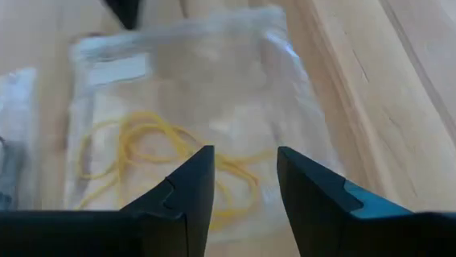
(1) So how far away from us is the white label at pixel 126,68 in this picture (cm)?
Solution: Maybe 18.9 centimetres.
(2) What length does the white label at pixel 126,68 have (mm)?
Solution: close to 44 millimetres
